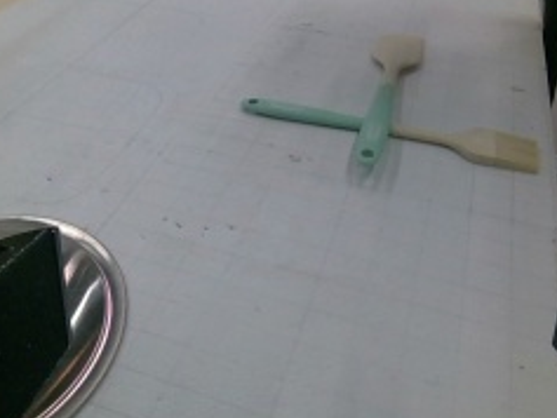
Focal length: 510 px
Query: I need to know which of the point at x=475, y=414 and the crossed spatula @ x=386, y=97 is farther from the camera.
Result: The crossed spatula @ x=386, y=97.
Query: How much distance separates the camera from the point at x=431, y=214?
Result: About 30.1 cm.
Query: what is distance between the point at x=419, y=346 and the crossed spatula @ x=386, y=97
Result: About 19.9 cm.
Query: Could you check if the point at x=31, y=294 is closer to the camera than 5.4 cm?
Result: No.
